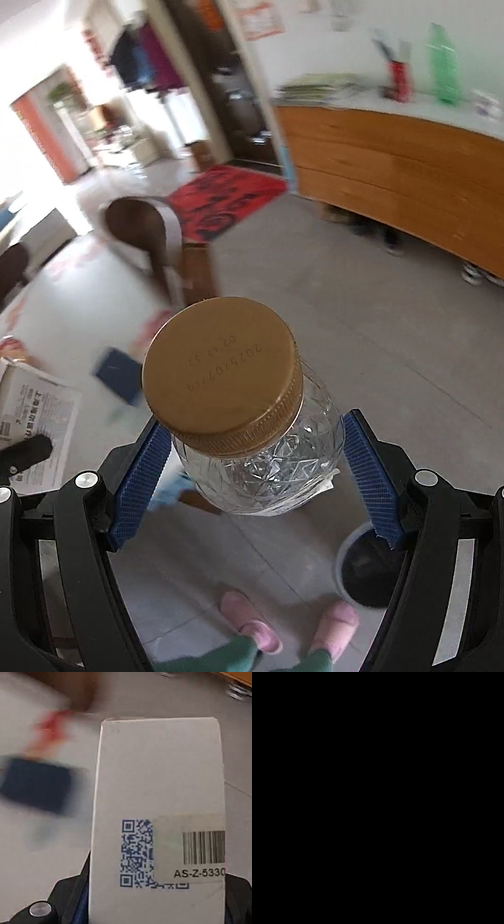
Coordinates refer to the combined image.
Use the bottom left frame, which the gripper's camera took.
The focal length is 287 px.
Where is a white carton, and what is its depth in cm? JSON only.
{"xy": [158, 833], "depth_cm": 8.4}
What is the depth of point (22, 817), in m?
0.287
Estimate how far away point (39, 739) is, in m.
0.337
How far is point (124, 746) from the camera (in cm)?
9.5
